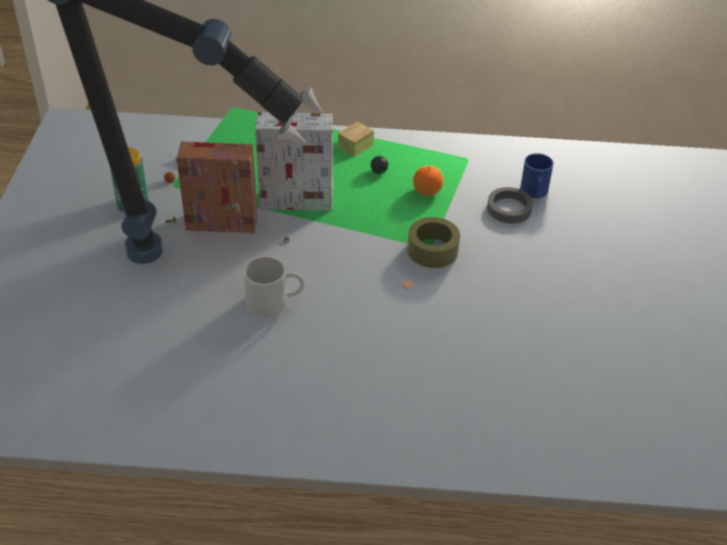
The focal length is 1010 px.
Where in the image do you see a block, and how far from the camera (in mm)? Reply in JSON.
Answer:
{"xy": [355, 139], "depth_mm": 2396}

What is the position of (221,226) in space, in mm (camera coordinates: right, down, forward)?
(-309, -100, 2198)

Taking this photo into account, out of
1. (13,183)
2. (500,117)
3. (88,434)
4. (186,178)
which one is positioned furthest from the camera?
(500,117)

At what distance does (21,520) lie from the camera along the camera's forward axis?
2.405 meters

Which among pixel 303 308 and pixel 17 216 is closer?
pixel 303 308

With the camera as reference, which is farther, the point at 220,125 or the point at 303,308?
the point at 220,125

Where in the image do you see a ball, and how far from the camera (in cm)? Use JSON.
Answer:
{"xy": [379, 164], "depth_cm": 234.0}

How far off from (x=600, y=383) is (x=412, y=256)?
483mm

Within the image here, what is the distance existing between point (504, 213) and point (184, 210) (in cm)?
70.1

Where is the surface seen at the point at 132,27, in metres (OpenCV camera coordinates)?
(-0.625, -0.662, 2.737)

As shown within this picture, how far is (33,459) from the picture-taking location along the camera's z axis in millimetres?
1766

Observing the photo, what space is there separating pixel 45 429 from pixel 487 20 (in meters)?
1.540

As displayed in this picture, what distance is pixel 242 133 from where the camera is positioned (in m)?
2.476

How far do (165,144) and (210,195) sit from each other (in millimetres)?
362

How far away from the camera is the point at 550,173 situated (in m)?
2.283

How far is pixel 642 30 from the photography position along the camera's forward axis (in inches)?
103.63

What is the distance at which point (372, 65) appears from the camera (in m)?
2.764

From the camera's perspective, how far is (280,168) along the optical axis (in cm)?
218.9

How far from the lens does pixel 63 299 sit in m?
2.050
